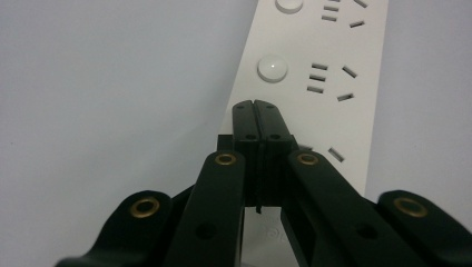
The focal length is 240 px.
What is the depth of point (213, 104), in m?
0.151
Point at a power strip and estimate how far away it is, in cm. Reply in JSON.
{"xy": [317, 71], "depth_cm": 11.8}
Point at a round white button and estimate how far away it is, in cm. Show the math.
Location: (273, 68)
Edge pixels: (257, 69), (286, 69)
Size in the image = 286 - 257 = 29 px
Actual size ≈ 1.4 cm
Distance from the camera = focal length × actual size / size in the image = 240 × 1.4 / 29 = 11.6 cm
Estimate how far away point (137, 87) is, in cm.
15.8
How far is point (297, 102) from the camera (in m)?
0.115
